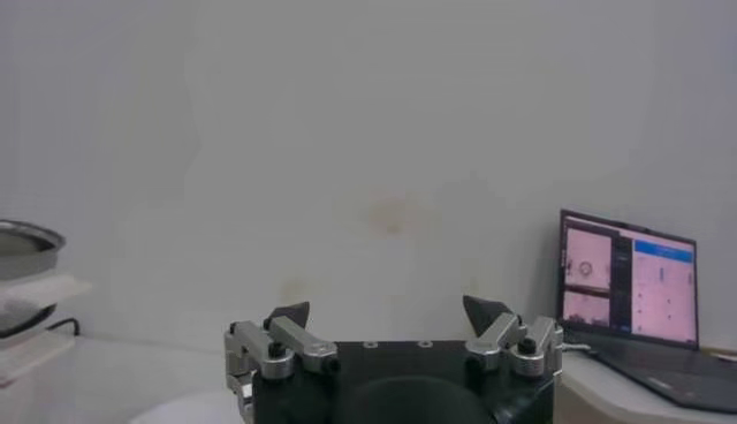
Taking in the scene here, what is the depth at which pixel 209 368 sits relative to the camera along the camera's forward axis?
0.64 meters

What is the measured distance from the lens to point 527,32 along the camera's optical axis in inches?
31.54

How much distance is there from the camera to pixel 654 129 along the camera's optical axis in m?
0.84

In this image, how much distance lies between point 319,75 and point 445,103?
0.26 m

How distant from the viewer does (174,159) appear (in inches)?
27.59

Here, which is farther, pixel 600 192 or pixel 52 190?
pixel 600 192

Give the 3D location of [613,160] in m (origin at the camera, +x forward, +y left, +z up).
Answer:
(0.829, -0.532, 0.128)

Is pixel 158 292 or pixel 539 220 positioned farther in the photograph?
pixel 539 220

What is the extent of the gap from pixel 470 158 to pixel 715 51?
64.8cm

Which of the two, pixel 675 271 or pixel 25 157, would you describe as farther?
pixel 675 271

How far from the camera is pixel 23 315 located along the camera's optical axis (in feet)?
1.16

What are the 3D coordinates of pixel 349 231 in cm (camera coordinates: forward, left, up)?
(74.5, 4.3, -2.4)

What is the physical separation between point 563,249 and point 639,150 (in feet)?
1.03

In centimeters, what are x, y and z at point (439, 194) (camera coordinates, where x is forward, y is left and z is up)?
(77.2, -13.8, 5.0)

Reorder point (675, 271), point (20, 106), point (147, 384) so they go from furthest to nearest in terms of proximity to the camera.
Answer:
1. point (675, 271)
2. point (20, 106)
3. point (147, 384)

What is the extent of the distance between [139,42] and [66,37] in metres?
0.12

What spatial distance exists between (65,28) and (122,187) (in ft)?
0.97

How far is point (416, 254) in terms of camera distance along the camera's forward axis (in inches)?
30.06

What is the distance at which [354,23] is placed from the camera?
0.75 metres

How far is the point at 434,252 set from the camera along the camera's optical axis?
76.9cm

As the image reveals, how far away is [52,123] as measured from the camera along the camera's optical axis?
0.67 meters

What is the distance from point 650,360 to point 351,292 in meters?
0.53

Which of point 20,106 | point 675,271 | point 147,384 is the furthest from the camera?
point 675,271
